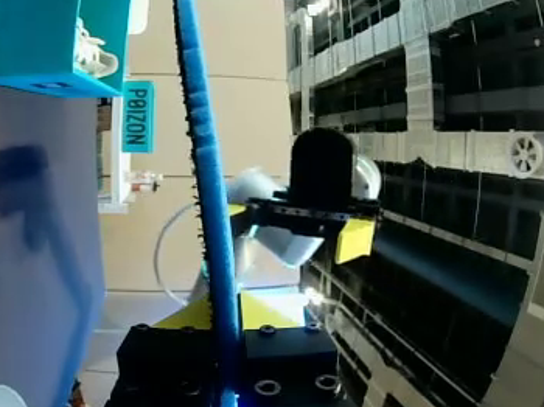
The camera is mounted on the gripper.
[request] Quick one: depth of the point at (265, 286)? Report lengths in m.
[reply] 2.36 m.
[request] Can you tell how far the point at (423, 125) is from the camera? Report lengths in m.
[reply] 5.26 m.
[request] What's the range from the camera to the point at (296, 222)? Report lengths in m.
[reply] 0.33 m.
[request] Checking: how far is the point at (462, 50) from my camera right now? Report lengths in m.
[reply] 4.54 m.
[request] How much deeper does the point at (218, 0) sit in the image than the point at (83, 316)? Report lengths in m.
[reply] 1.55 m.
[request] Say the depth of the point at (442, 297). Report lengths in m.
[reply] 4.91 m.
